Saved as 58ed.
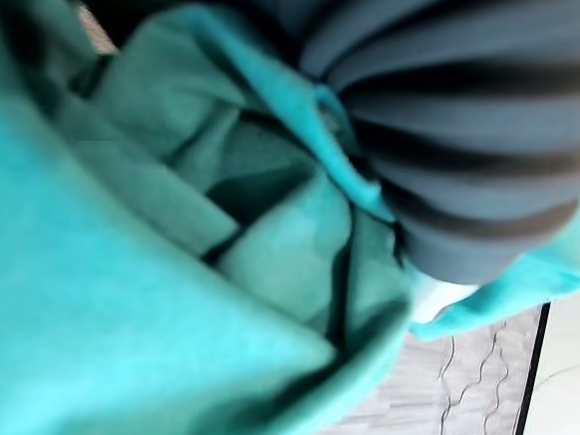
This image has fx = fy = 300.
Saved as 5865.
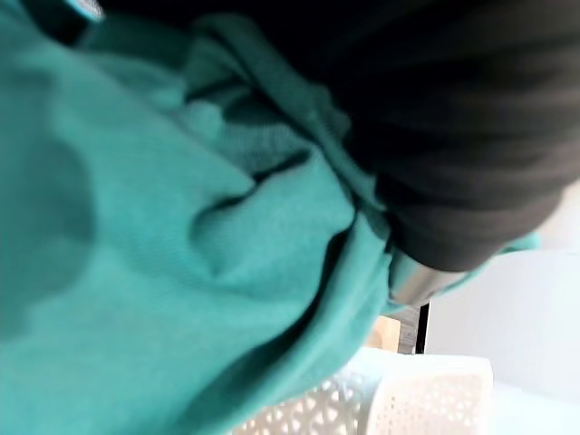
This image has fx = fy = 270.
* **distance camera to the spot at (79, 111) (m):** 0.06
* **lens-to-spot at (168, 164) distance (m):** 0.06
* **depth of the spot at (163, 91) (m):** 0.07
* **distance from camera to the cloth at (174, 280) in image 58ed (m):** 0.07
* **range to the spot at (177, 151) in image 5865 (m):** 0.06
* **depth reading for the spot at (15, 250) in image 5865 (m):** 0.05
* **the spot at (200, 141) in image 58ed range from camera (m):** 0.08
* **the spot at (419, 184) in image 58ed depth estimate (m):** 0.08
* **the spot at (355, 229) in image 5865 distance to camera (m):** 0.08
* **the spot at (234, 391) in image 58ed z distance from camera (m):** 0.08
